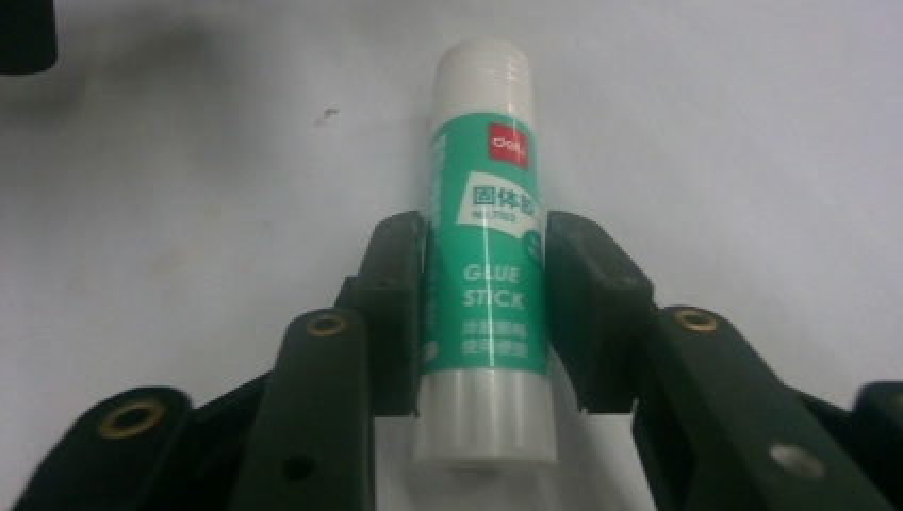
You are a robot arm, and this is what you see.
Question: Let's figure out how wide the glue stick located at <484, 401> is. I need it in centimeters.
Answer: The glue stick located at <484, 401> has a width of 2.1 centimeters.

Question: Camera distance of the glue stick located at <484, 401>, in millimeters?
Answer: The estimated depth of the glue stick located at <484, 401> from the camera is 70 millimeters.

